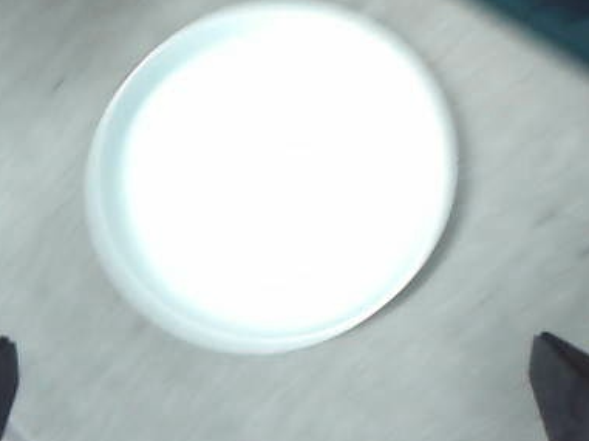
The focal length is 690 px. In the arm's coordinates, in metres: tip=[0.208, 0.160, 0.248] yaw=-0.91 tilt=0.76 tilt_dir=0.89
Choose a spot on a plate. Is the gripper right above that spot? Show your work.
Plate: at (272, 167)
Where the gripper would land: (368, 421)
Error right in the picture ≈ -0.045 m
Error up in the picture ≈ 0.126 m
Picture right, in the arm's axes = (cos(yaw), sin(yaw)) = (cos(-0.91), sin(-0.91)) = (0.614, -0.790)
Picture up, in the arm's axes = (-sin(yaw), cos(yaw)) = (0.790, 0.614)
Move = error right · picture right + error up · picture up = -0.045 · (0.614, -0.790) + 0.126 · (0.790, 0.614) = (0.072, 0.113) m
New position = tip + move = (0.208, 0.160) + (0.072, 0.113) = (0.280, 0.273) m
Length of the move = √(0.072² + 0.113²) = 0.134 m
Lined up (within 0.02 m)? 0.134 ≥ 0.02, so no
